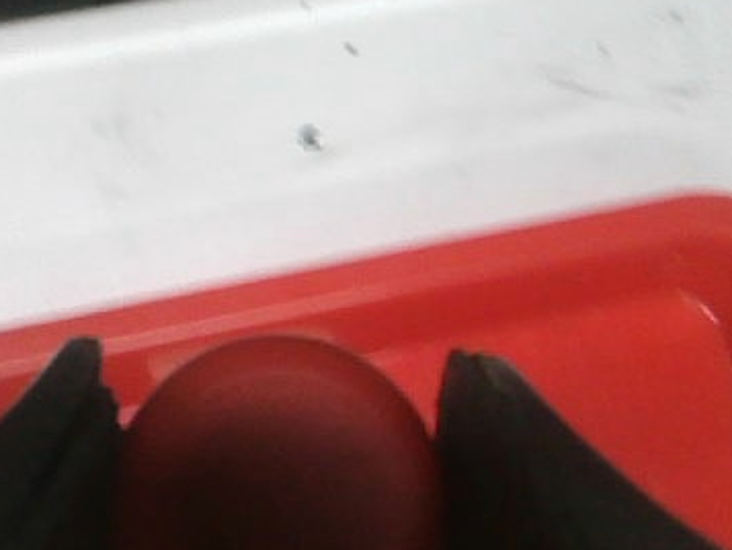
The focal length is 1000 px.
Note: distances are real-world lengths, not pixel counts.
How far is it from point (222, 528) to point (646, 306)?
8.51 inches

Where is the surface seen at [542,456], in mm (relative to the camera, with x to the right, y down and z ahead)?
(16, 16, 96)

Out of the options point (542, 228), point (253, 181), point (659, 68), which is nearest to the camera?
point (542, 228)

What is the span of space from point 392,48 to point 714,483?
0.160 m

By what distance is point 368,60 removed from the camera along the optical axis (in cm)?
32.3

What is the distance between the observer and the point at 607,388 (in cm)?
29.9

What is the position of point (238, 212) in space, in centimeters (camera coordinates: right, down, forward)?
(-3.8, -1.9, 30.2)

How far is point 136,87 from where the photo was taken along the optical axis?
0.312 meters

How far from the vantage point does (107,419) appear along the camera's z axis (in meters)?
0.111

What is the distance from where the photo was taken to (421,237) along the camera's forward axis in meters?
0.305

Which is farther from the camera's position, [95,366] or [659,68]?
[659,68]

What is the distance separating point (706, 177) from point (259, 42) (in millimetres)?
147

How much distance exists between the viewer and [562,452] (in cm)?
9.7

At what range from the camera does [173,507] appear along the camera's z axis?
107 mm

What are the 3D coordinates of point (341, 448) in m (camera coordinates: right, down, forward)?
(-0.003, 0.018, 0.109)

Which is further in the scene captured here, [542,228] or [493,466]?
[542,228]

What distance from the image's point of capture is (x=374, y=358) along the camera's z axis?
286 millimetres

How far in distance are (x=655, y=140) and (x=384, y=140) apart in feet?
0.281

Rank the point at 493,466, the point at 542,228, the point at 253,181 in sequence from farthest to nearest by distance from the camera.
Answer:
the point at 253,181 > the point at 542,228 > the point at 493,466

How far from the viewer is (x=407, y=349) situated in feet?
0.947

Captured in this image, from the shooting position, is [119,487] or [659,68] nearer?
[119,487]

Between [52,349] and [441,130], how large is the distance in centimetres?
13.8

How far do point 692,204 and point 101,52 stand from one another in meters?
0.184
